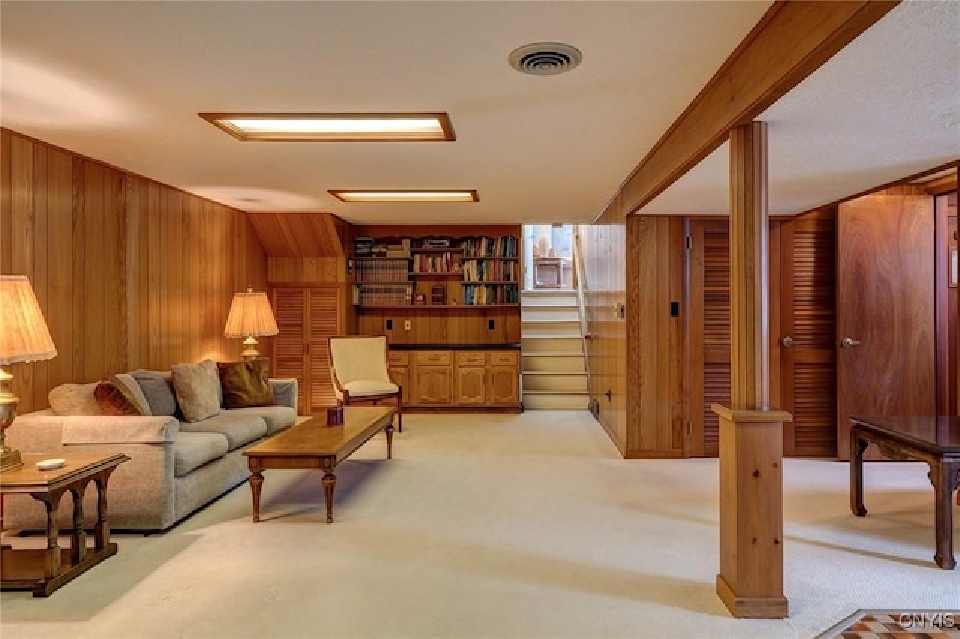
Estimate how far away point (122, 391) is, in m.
3.17
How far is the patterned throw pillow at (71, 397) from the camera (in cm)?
315.0
